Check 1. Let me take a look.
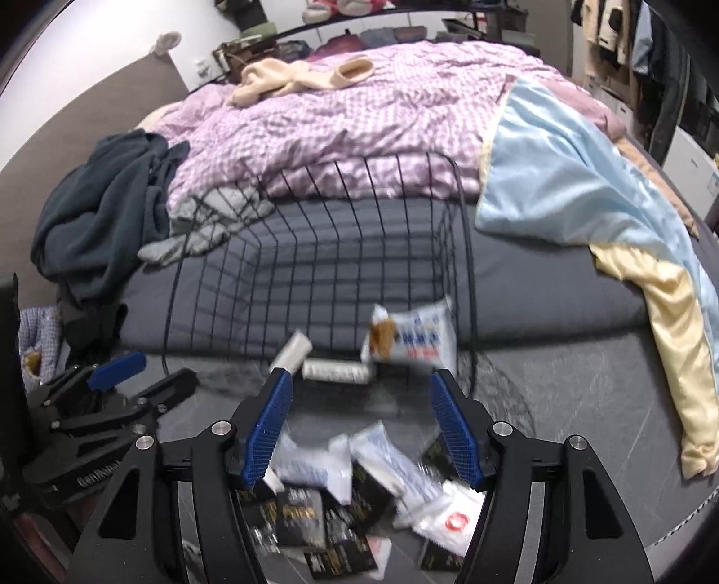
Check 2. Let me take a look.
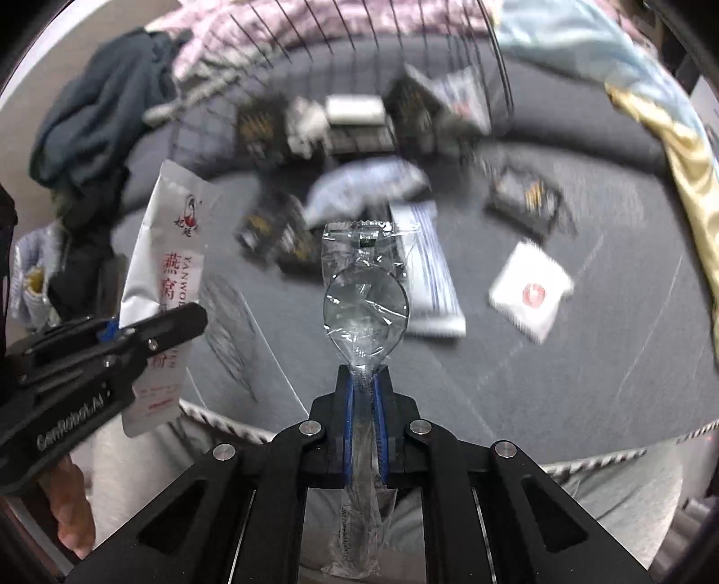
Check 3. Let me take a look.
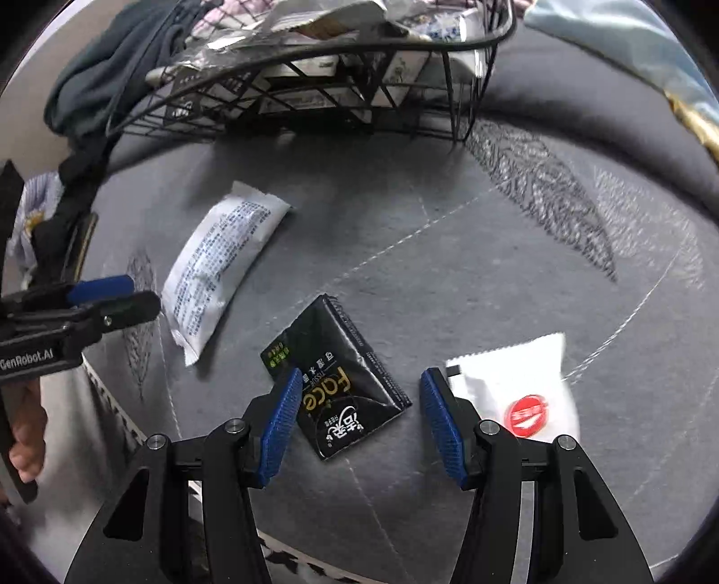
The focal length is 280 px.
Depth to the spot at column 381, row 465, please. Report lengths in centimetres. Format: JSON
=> {"answer_cm": 12.9}
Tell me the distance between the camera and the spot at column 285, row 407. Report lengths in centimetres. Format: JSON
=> {"answer_cm": 9.4}
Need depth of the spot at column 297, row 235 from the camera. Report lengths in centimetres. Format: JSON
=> {"answer_cm": 15.5}
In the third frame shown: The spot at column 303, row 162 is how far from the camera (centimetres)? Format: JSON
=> {"answer_cm": 16.0}
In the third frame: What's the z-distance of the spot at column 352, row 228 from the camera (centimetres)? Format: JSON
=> {"answer_cm": 14.3}
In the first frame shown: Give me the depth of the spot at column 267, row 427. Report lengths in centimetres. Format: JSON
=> {"answer_cm": 8.1}
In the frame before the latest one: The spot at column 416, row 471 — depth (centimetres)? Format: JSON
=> {"answer_cm": 6.4}
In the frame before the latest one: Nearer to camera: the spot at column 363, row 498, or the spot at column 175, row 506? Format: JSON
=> {"answer": "spot at column 175, row 506"}
